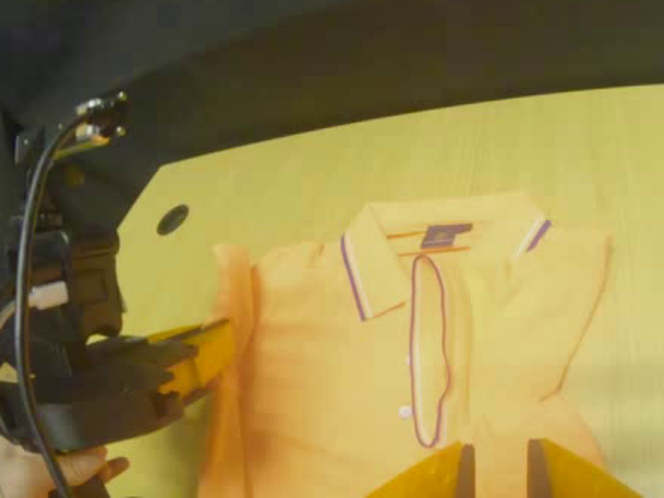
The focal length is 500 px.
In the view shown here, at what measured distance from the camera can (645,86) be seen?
0.418 meters

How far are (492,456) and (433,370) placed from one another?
7.0 cm

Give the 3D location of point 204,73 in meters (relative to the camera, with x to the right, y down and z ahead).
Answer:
(-0.190, -0.261, 0.607)

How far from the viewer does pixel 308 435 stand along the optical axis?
31.1cm

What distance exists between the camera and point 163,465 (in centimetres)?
35.4

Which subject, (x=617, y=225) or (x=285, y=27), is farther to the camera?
(x=285, y=27)

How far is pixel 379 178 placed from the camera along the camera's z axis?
0.493m

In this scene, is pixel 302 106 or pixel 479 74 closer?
pixel 479 74

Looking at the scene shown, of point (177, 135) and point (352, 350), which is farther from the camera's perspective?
point (177, 135)

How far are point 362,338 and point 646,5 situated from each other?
43.4cm

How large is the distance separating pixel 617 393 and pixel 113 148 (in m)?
0.881

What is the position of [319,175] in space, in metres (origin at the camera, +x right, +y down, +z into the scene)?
(-0.017, -0.093, 0.547)

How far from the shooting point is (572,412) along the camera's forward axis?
0.767ft

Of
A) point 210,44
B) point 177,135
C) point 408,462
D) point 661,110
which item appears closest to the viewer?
point 408,462

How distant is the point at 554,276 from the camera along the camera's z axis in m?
0.293

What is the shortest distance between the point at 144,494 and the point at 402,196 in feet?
1.289

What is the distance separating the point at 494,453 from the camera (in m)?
0.236

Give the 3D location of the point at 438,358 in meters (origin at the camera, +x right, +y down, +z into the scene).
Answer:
(0.063, 0.077, 0.286)

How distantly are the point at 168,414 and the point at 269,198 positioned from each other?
350mm

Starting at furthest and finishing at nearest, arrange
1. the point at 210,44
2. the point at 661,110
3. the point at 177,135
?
1. the point at 177,135
2. the point at 210,44
3. the point at 661,110

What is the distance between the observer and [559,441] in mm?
223

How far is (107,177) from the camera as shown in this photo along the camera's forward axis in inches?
35.92

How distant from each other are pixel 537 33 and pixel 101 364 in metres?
0.488
